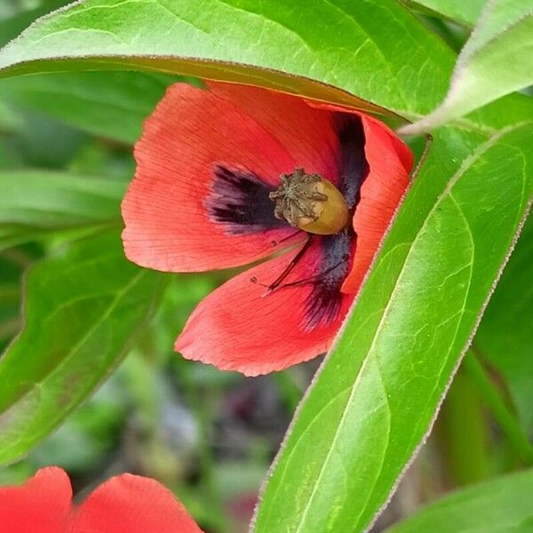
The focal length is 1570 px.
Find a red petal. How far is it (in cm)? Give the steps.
Pixel: (191, 171)
Edges: (127, 251), (299, 99)
Apparent span = √((299 - 127)² + (251 - 99)²) = 230 px
Actual span ≈ 4.3 cm
Distance = focal length · actual span / apparent span = 1570 · 4.3 / 230 = 29.4 cm
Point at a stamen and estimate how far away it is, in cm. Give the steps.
Pixel: (291, 266)
Edges: (252, 282), (347, 254)
Apparent span = √((347 - 252)² + (282 - 254)²) = 99 px
Actual span ≈ 1.9 cm
Distance = focal length · actual span / apparent span = 1570 · 1.9 / 99 = 30.1 cm
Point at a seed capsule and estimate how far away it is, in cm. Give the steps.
Pixel: (310, 203)
Edges: (278, 187), (347, 223)
Apparent span = √((347 - 278)² + (223 - 187)²) = 78 px
Actual span ≈ 1.5 cm
Distance = focal length · actual span / apparent span = 1570 · 1.5 / 78 = 30.2 cm
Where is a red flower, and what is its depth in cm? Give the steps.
Pixel: (242, 224)
Edges: (242, 85), (282, 368)
Apparent span = √((282 - 242)² + (368 - 85)²) = 286 px
Actual span ≈ 5.3 cm
Distance = focal length · actual span / apparent span = 1570 · 5.3 / 286 = 29.1 cm
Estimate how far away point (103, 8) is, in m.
0.249
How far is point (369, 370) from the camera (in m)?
0.251
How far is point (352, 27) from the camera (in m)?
0.265
